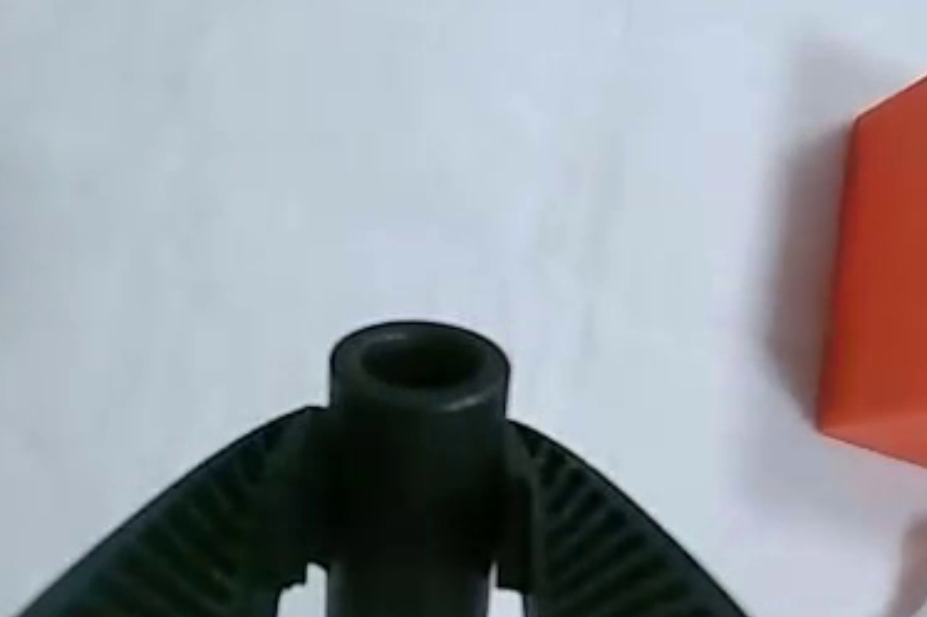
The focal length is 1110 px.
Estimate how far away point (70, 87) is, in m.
0.268
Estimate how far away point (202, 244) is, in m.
0.268
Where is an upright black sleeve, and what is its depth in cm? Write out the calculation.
Position in the image: (417, 514)
Endpoints: (322, 497), (507, 508)
Size in the image = sqrt((507 - 322)^2 + (508 - 497)^2) = 185 px
Physical size ≈ 2.1 cm
Depth = focal length * physical size / size in the image = 1110 * 2.1 / 185 = 12.6 cm
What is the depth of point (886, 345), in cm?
29.0
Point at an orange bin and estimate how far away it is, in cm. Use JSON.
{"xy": [923, 291], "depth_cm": 28.3}
